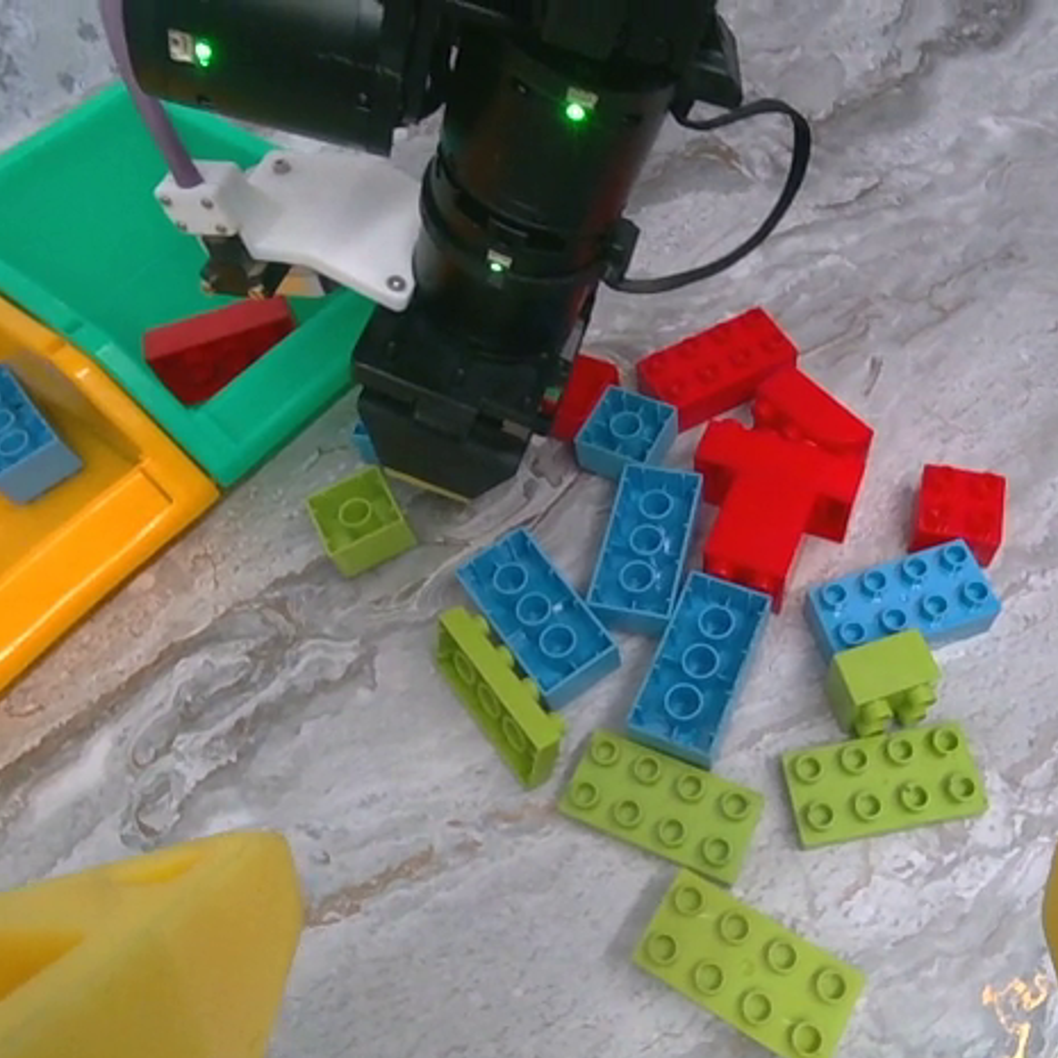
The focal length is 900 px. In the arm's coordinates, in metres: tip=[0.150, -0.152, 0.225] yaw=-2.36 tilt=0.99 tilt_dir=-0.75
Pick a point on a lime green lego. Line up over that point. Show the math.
Lime green lego: at (708, 945)
Where the gripper would land: (713, 1009)
Error right in the image ≈ -0.001 m
Error up in the image ≈ 0.018 m
Image right, in the arm's axes = (cos(yaw), sin(yaw)) = (cos(-2.36), sin(-2.36)) = (-0.710, -0.704)
Image up, in the arm's axes = (-sin(yaw), cos(yaw)) = (0.704, -0.710)
Move = error right × image right + error up × image up = -0.001 × (-0.710, -0.704) + 0.018 × (0.704, -0.710) = (0.013, -0.012) m
New position = tip + move = (0.150, -0.152) + (0.013, -0.012) = (0.163, -0.164) m
Distance to move = √(0.013² + (-0.012)²) = 0.018 m
Already lined up (within 0.02 m)? 0.018 < 0.02, so yes
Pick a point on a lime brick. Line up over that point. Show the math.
Lime brick: at (890, 783)
Where the gripper would land: (713, 1009)
Error right in the image ≈ 0.061 m
Error up in the image ≈ 0.069 m
Image right, in the arm's axes = (cos(yaw), sin(yaw)) = (cos(-2.36), sin(-2.36)) = (-0.710, -0.704)
Image up, in the arm's axes = (-sin(yaw), cos(yaw)) = (0.704, -0.710)
Move = error right × image right + error up × image up = 0.061 × (-0.710, -0.704) + 0.069 × (0.704, -0.710) = (0.005, -0.092) m
New position = tip + move = (0.150, -0.152) + (0.005, -0.092) = (0.155, -0.244) m
Distance to move = √(0.005² + (-0.092)²) = 0.092 m
Already lined up (within 0.02 m)? 0.092 ≥ 0.02, so no
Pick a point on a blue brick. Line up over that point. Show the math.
Blue brick: at (679, 715)
Where the gripper would land: (713, 1009)
Error right in the image ≈ -0.010 m
Error up in the image ≈ 0.093 m
Image right, in the arm's axes = (cos(yaw), sin(yaw)) = (cos(-2.36), sin(-2.36)) = (-0.710, -0.704)
Image up, in the arm's axes = (-sin(yaw), cos(yaw)) = (0.704, -0.710)
Move = error right × image right + error up × image up = -0.010 × (-0.710, -0.704) + 0.093 × (0.704, -0.710) = (0.073, -0.059) m
New position = tip + move = (0.150, -0.152) + (0.073, -0.059) = (0.223, -0.211) m
Distance to move = √(0.073² + (-0.059)²) = 0.094 m
Already lined up (within 0.02 m)? 0.094 ≥ 0.02, so no
